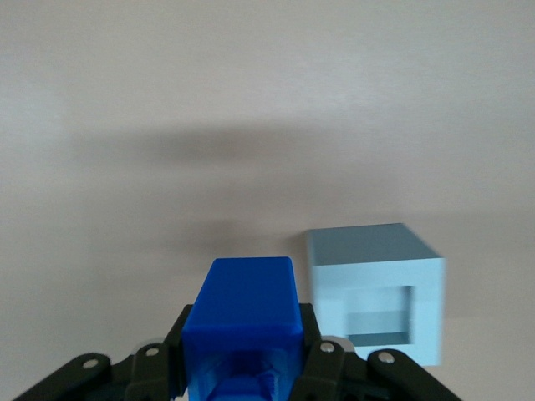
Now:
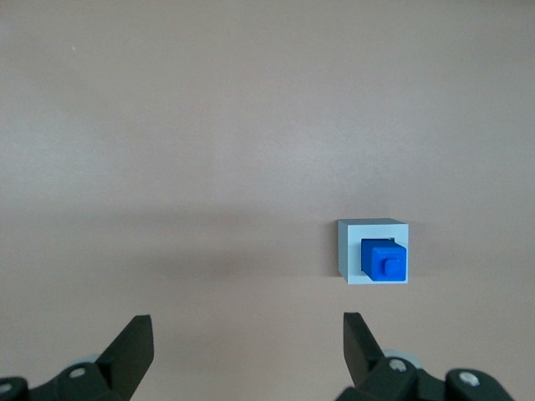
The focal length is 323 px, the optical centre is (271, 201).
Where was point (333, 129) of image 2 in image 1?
[292, 59]
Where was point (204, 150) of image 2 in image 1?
[51, 117]
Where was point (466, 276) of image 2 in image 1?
out of view
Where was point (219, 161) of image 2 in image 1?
[82, 136]
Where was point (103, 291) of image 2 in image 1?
out of view
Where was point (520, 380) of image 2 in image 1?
out of view
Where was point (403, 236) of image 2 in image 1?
[431, 283]
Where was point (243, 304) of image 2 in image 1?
hidden
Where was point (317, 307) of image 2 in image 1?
hidden
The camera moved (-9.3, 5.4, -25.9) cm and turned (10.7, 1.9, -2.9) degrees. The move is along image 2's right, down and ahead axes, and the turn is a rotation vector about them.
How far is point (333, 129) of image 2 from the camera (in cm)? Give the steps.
Same point in image 1: (292, 59)
Lens distortion: small
With the camera's turn undone = (292, 59) rotated by (-10.7, -1.9, 2.9) degrees = (286, 127)
Shift in x = 286 - 333 = -47 px
Pixels from centre = 286 - 271 = 15 px
Depth = (focal length * move right - pixels from centre * move ahead) / shift = (323 * (-9.3) - 15 * (-25.9)) / (-47) = (-3003.9 - (-388.5)) / (-47) = -2615.4 / (-47) = 55.6 cm
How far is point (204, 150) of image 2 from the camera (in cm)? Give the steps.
Same point in image 1: (51, 117)
Lens distortion: small
With the camera's turn undone = (51, 117) rotated by (-10.7, -1.9, 2.9) degrees = (46, 167)
Shift in x = 46 - 204 = -158 px
Pixels from centre = 46 - 271 = -225 px
Depth = (focal length * move right - pixels from centre * move ahead) / shift = (323 * (-9.3) - (-225) * (-25.9)) / (-158) = (-3003.9 - 5827.5) / (-158) = -8831.4 / (-158) = 55.9 cm
